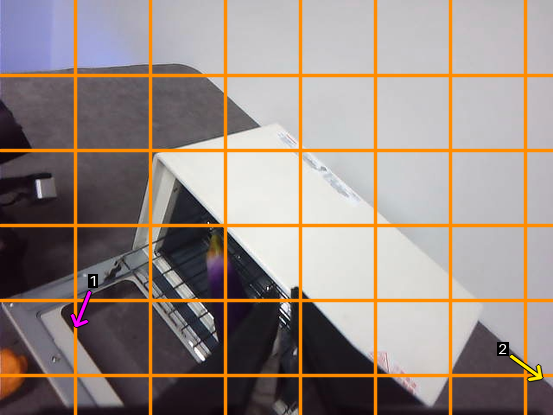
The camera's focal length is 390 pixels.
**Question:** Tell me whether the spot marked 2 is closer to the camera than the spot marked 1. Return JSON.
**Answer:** {"result": false}

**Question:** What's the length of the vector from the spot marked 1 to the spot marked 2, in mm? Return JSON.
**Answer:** {"result_mm": 775}

